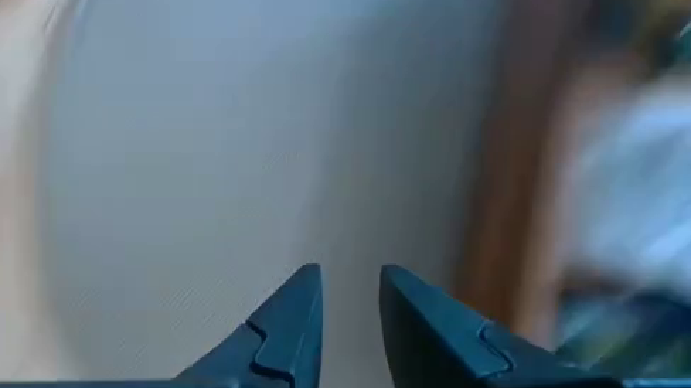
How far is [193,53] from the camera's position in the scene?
0.548 ft

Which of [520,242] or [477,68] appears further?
[477,68]

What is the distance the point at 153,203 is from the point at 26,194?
0.039 meters

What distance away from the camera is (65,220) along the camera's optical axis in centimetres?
14.3

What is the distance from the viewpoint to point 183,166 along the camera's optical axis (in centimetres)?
16.0

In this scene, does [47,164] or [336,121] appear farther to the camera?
[336,121]

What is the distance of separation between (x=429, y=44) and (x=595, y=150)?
8.4 centimetres

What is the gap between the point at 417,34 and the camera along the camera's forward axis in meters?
0.207

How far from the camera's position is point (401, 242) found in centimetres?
19.0

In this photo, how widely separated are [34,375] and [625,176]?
0.203 metres

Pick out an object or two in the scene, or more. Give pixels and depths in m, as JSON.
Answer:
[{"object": "wooden tray", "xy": [518, 160], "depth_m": 0.183}, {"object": "grey round mat", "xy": [265, 147], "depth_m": 0.173}]

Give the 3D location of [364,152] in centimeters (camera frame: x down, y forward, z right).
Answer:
(-1.7, 18.9, 0.8)

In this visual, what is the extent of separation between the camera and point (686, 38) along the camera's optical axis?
17.1cm

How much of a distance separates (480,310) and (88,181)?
147 mm

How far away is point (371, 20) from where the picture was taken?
0.654 feet

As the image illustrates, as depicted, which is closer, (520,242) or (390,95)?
(520,242)

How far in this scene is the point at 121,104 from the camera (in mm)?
155

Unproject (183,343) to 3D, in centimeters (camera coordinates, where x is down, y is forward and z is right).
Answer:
(5.1, 15.2, -5.6)
